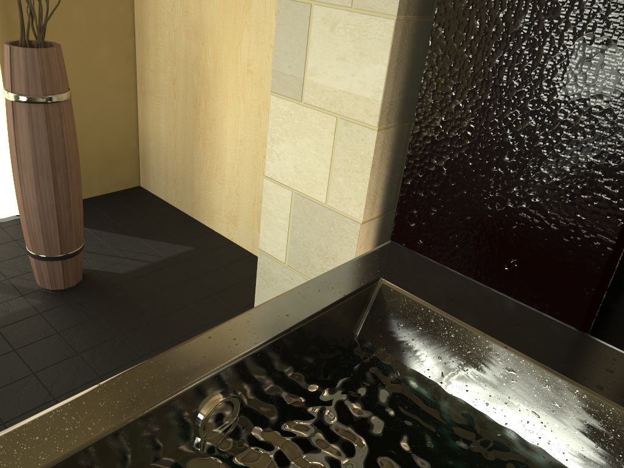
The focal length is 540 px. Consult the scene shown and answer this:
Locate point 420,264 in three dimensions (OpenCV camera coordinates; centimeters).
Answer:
(25, 9, 124)

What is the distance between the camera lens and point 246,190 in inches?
103

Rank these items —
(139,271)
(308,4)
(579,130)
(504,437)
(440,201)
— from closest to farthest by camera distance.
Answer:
(504,437) → (579,130) → (440,201) → (308,4) → (139,271)

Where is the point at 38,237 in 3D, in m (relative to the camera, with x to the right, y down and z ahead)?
(-1.07, 0.05, 2.12)

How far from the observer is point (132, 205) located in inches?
119

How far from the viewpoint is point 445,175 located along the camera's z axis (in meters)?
1.50

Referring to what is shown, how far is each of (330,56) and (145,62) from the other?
1618 mm

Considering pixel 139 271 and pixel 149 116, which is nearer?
pixel 139 271

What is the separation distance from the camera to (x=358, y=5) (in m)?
1.53

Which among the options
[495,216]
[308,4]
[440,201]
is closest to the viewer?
[495,216]

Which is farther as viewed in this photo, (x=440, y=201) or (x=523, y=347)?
(x=440, y=201)

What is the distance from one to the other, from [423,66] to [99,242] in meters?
1.79

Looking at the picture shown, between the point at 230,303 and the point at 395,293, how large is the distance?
1.29 meters

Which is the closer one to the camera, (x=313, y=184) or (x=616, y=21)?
(x=616, y=21)

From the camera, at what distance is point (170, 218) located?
9.66ft

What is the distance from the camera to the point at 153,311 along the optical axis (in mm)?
2195

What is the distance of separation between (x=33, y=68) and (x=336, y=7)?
1.07 metres

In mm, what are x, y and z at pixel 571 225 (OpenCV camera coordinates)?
(627, -1, 1304)

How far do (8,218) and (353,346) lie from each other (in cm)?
231

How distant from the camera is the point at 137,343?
2.01 meters

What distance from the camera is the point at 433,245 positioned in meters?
1.59

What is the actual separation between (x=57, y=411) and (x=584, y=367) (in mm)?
874

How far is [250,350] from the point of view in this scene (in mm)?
915
